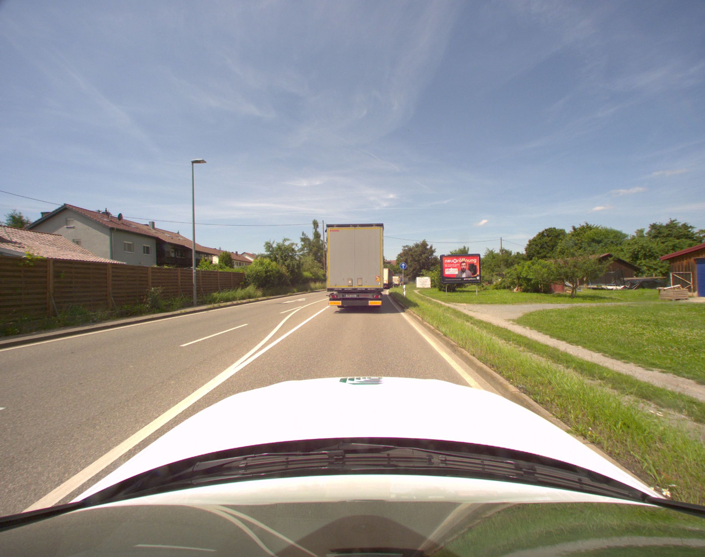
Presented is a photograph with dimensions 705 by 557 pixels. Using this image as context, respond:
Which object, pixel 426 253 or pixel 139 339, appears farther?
pixel 426 253

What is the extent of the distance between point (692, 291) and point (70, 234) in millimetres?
60972

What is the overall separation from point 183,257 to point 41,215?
15.1m

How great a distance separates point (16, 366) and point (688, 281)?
39251 millimetres

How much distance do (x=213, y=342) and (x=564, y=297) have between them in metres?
25.4

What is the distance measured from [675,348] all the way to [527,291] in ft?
77.5

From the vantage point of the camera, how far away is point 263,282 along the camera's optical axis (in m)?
23.6

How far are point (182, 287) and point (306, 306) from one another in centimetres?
670

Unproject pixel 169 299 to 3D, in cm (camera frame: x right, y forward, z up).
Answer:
(-945, 1324, -112)

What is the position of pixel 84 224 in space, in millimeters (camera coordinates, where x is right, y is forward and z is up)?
(-30168, 29111, 5693)

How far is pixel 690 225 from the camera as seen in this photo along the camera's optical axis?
45958mm

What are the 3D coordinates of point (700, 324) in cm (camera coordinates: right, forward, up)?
(1182, 909, -161)

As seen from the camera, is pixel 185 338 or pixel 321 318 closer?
pixel 185 338

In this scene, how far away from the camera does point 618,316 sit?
10931 millimetres

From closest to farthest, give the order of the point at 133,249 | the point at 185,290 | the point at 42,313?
the point at 42,313, the point at 185,290, the point at 133,249

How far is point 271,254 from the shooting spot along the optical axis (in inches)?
1198

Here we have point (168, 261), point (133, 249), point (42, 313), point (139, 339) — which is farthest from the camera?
point (168, 261)

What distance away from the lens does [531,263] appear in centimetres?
2690

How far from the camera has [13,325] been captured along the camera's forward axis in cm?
717

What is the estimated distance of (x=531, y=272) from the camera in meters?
26.3

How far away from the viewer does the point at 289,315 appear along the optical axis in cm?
1157

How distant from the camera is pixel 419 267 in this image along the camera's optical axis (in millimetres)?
48547
